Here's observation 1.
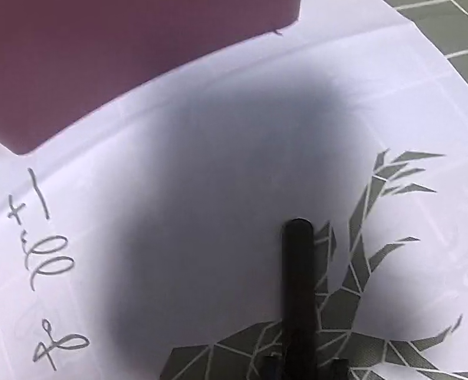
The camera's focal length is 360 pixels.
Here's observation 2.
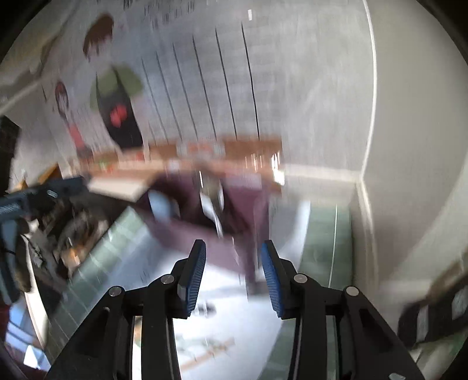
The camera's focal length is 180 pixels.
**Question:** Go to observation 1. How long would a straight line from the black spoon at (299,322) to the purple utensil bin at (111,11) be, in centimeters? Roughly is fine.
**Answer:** Roughly 15 centimetres in a straight line.

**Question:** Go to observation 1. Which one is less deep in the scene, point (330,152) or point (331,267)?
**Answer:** Pretty sure it's point (331,267).

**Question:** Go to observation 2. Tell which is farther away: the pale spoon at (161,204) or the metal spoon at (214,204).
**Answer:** The metal spoon.

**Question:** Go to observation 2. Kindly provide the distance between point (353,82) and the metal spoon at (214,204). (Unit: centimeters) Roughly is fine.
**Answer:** Looks like 26 centimetres.

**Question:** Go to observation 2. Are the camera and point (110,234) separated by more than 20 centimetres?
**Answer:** Yes

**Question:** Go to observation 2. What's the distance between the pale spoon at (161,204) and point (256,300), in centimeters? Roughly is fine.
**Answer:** Roughly 17 centimetres in a straight line.

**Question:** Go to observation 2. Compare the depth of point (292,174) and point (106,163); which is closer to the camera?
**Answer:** Point (292,174) is the nearer one.

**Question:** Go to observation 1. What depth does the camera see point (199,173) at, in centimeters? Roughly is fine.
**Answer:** Roughly 15 centimetres.

